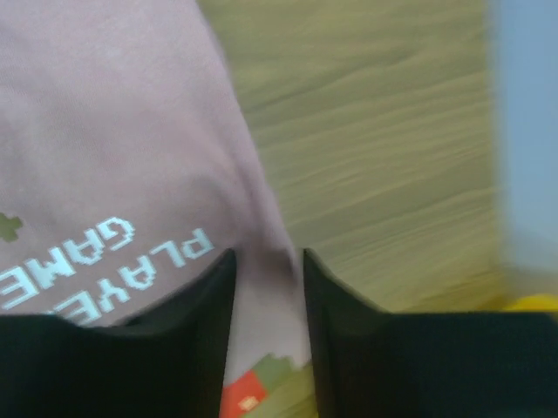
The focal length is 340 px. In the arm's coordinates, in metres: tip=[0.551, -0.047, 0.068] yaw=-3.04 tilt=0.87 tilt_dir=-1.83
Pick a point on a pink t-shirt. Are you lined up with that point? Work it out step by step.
Pink t-shirt: at (132, 178)
Going straight down, the gripper lands at: (238, 241)
Offset right in the picture: about -0.053 m
Offset up in the picture: about 0.035 m
Picture right, in the arm's axes = (cos(yaw), sin(yaw)) = (cos(-3.04), sin(-3.04)) = (-0.995, -0.101)
Picture up, in the arm's axes = (-sin(yaw), cos(yaw)) = (0.101, -0.995)
Move = offset right * picture right + offset up * picture up = -0.053 * (-0.995, -0.101) + 0.035 * (0.101, -0.995) = (0.056, -0.029) m
Goal = tip + move = (0.551, -0.047) + (0.056, -0.029) = (0.607, -0.076) m
Distance to move = sqrt(0.056^2 + (-0.029)^2) = 0.063 m
Lined up (within 0.02 m)? 0.063 >= 0.02, so no
